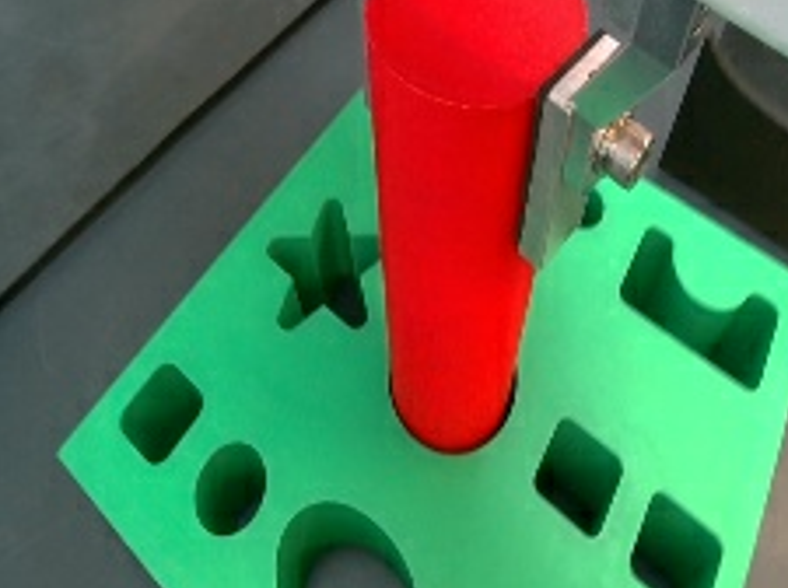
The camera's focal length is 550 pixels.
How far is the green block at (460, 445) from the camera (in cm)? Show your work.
Physical size ≈ 24.5 cm
Opposite edges: (139, 354), (755, 530)
Size in pixels = √((755 − 139)² + (530 − 354)²) = 641 px
Distance from the camera = focal length × physical size ÷ size in pixels = 550 × 24.5 ÷ 641 = 21.0 cm
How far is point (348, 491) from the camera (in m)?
0.203
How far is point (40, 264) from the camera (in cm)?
30.9
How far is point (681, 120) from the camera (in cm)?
31.4
